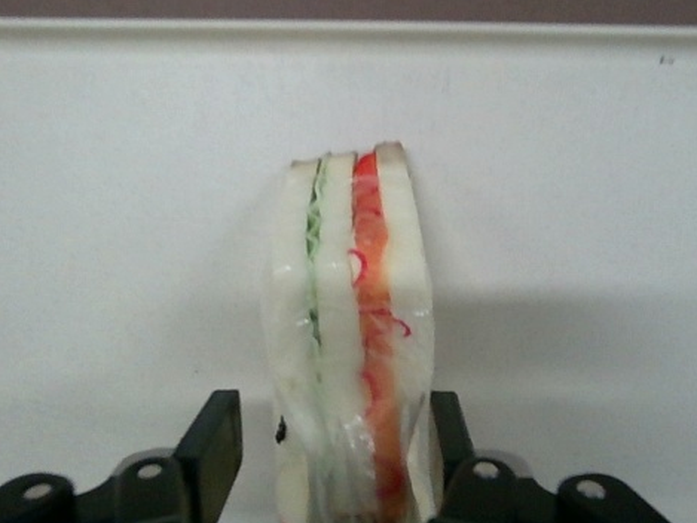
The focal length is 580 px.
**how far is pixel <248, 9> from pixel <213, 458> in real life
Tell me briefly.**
Close to 0.176 metres.

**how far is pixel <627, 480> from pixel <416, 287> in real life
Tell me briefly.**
Close to 0.153 metres.

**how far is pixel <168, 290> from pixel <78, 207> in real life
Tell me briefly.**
Close to 0.049 metres.

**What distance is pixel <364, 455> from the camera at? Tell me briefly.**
About 0.154 metres.

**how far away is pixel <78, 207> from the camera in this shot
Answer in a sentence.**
It's 0.237 metres away.

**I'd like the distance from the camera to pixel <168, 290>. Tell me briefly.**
Looks like 0.239 metres.

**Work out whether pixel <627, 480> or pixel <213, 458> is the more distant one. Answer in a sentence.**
The farther one is pixel <627, 480>.

